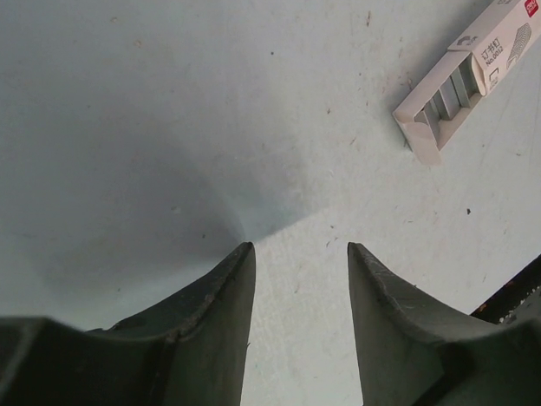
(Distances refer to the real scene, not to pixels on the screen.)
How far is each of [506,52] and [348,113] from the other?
0.09 metres

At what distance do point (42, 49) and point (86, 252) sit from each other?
6.0 centimetres

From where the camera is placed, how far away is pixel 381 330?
7.7cm

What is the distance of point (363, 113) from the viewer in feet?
0.55

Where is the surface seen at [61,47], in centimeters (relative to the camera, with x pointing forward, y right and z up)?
(10.6, -5.7, 4.2)

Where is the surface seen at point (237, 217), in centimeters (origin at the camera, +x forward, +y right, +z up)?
(14.9, -1.3, -0.6)

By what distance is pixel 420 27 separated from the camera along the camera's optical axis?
0.17 m

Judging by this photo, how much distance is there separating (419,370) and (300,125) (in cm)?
11.3

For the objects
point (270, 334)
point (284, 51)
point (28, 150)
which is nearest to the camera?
point (28, 150)

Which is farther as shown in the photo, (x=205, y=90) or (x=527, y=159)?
(x=527, y=159)

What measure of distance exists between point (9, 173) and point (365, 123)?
133 millimetres

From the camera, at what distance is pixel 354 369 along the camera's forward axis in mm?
216

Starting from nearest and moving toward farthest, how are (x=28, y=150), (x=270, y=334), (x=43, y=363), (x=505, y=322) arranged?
(x=43, y=363) < (x=28, y=150) < (x=270, y=334) < (x=505, y=322)

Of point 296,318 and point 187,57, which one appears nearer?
point 187,57

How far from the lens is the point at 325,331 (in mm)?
194

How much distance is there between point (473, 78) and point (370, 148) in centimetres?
6.4

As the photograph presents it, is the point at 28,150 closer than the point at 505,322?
Yes

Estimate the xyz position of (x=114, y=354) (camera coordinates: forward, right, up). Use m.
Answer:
(0.045, -0.018, -0.018)

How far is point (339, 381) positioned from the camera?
0.21m

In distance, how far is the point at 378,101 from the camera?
6.63 inches

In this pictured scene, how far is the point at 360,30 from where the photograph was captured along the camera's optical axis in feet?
0.50

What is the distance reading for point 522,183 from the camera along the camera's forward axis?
0.26m

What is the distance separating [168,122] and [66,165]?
3.3 centimetres
